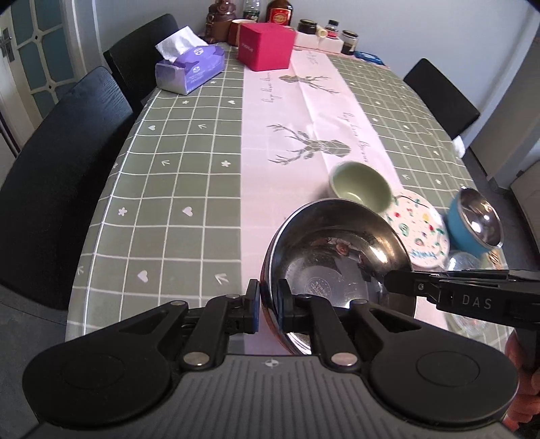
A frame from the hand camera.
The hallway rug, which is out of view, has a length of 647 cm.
- How far back from the lens is the spot at (337,256)? In centimeters, please. Round it.
- 21 cm
- depth of the table at (176,162)
In centimeters, please. Round it.
- 38 cm
- Range to the spot at (454,391)? In centimeters, please. Round it.
- 4 cm
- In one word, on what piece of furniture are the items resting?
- Table
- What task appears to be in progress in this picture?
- Handling a dark, shiny container
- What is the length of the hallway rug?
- The hallway rug is 647 cm long.
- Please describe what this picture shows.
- A black gripper is positioned at a dark, shiny, rounded container above a table with a checked covering and a pink runner, with cups, a tissue box and a pink box also on the table and dark chairs around it.
